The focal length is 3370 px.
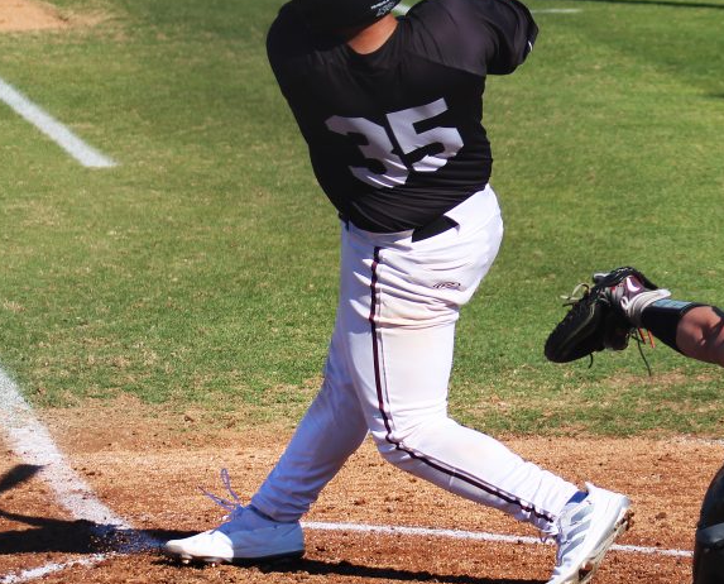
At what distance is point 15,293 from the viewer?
16.9 metres

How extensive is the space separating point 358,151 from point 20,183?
38.0 ft

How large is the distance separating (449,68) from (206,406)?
208 inches

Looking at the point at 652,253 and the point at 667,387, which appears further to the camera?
the point at 652,253

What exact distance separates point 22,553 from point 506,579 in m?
1.63

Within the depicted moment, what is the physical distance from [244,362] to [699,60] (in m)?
12.6

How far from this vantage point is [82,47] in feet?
90.1

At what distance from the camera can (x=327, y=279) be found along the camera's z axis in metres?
17.3

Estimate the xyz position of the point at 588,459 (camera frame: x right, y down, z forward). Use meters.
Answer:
(0.86, 0.64, 12.79)

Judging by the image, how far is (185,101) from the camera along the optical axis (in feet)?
80.4

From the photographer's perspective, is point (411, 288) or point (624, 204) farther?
point (624, 204)

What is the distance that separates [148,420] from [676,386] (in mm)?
2387

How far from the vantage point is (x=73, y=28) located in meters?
28.7

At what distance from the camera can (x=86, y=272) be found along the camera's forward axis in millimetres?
17524

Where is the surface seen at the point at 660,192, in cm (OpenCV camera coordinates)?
(178, -59, 2011)

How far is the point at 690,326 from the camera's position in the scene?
8.46 meters

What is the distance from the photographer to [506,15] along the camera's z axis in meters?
9.34

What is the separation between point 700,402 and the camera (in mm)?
14199

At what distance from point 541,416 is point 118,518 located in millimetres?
2789

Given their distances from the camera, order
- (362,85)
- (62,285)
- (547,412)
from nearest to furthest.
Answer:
1. (362,85)
2. (547,412)
3. (62,285)

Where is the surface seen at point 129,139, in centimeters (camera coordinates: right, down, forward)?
(-156, -102, 2269)

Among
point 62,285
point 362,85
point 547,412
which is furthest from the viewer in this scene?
point 62,285
